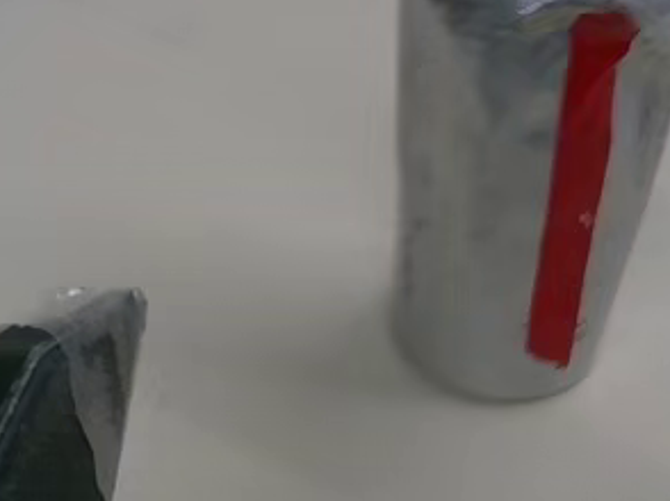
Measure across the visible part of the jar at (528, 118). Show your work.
Actual size ≈ 5.1 cm
Edges: (397, 101), (666, 137)
Size in pixels = √((666 - 397)² + (137 - 101)²) = 271 px
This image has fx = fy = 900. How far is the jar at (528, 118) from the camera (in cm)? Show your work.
Distance = focal length × actual size / size in pixels = 900 × 5.1 / 271 = 16.9 cm
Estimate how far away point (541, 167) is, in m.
0.16
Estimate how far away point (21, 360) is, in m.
0.07
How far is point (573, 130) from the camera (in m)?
0.16
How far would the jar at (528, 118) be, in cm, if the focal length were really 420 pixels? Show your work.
Distance = focal length × actual size / size in pixels = 420 × 5.1 / 271 = 7.9 cm
